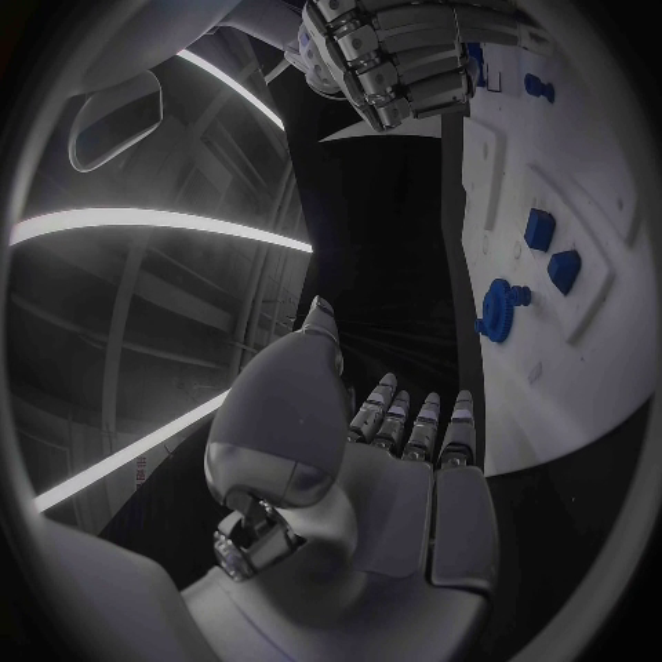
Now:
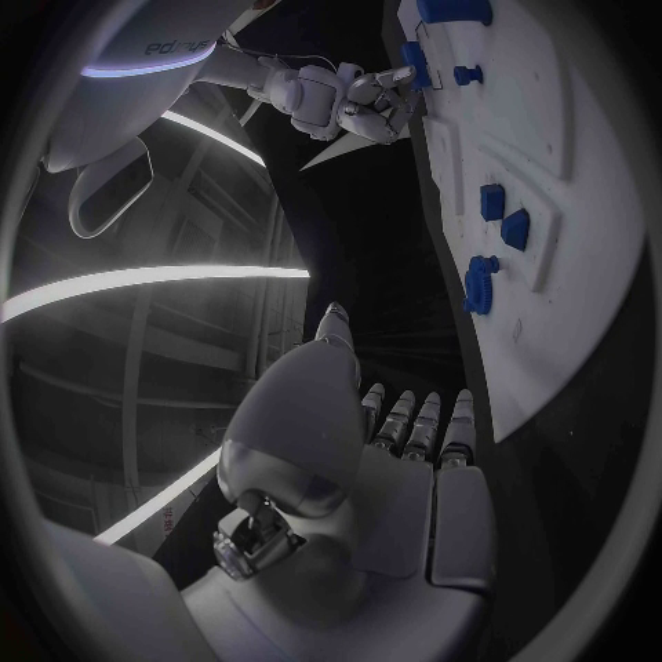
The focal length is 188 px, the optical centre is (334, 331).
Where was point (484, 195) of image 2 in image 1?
[534, 219]
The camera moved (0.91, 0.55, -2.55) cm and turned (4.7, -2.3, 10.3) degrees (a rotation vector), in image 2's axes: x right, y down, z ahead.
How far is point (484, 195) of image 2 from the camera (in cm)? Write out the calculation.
Match in image 1: (534, 219)
Lens distortion: too large to triangulate
Depth by eye ≈ 9.3 cm
